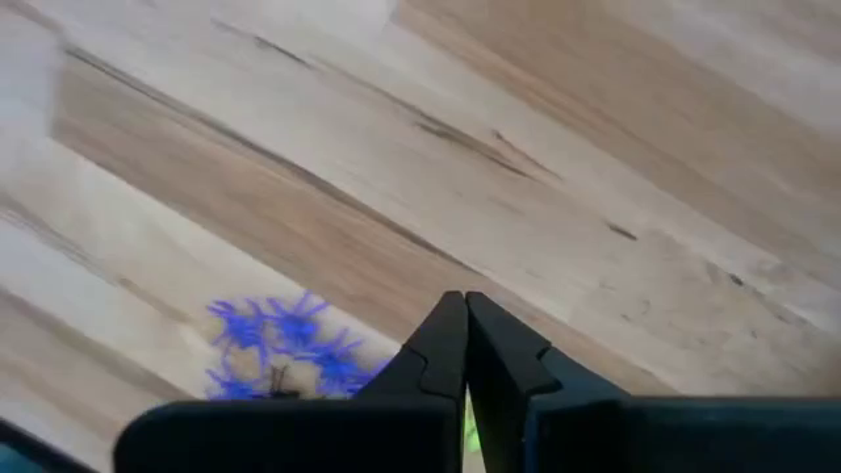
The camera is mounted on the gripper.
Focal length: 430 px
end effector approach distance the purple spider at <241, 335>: 0.057m
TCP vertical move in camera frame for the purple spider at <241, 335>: down
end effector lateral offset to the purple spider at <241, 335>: 0.090m left
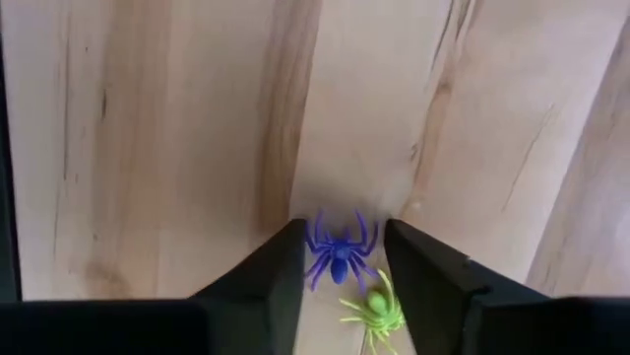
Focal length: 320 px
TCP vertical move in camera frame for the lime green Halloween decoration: down
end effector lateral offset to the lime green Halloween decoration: 0.010m right
